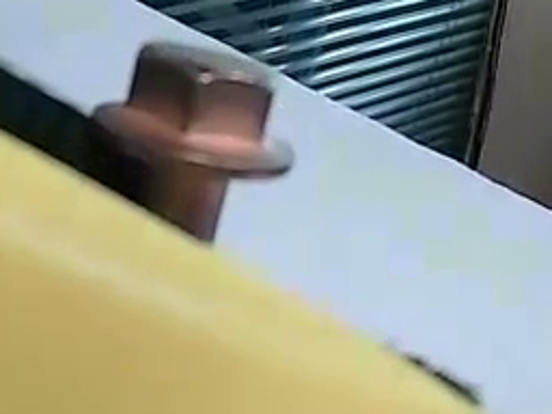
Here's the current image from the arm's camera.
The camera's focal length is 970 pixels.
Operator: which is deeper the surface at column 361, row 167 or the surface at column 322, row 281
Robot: The surface at column 361, row 167.
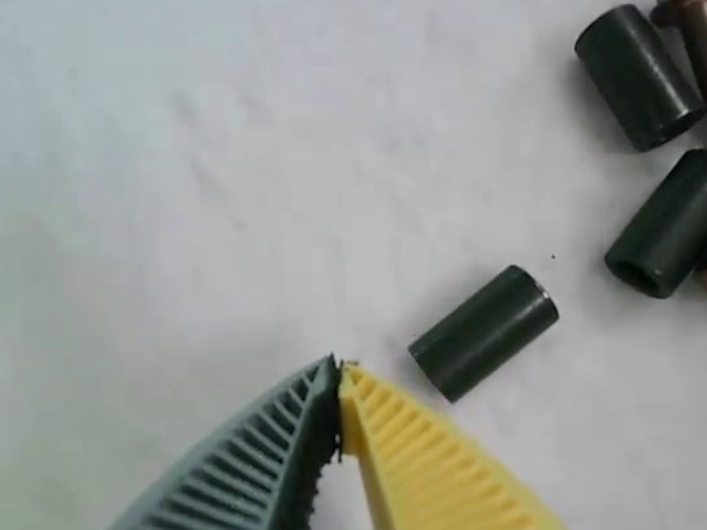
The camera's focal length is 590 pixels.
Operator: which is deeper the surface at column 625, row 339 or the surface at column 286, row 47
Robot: The surface at column 286, row 47.
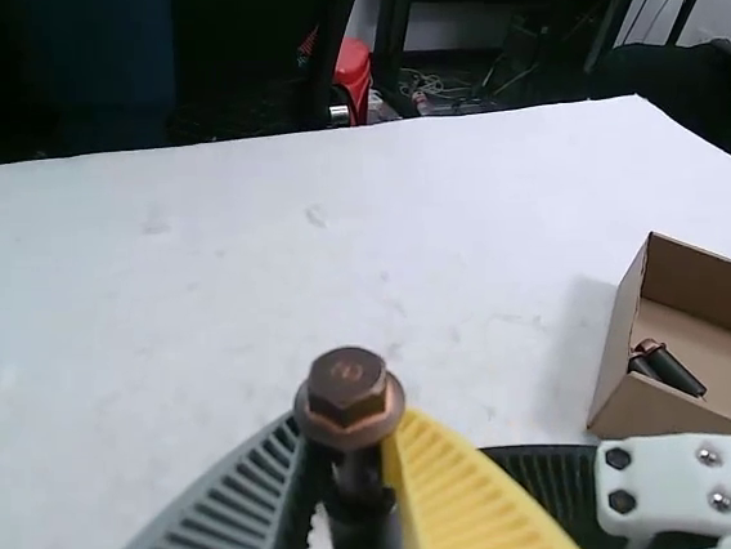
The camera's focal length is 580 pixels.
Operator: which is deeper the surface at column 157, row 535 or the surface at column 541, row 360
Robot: The surface at column 541, row 360.
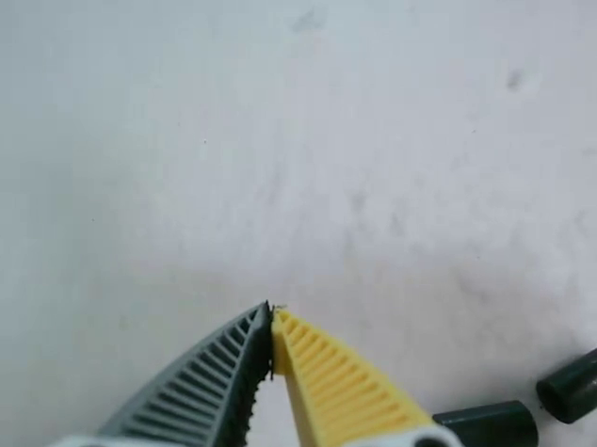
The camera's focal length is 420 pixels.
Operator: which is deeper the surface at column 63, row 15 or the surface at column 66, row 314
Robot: The surface at column 63, row 15.
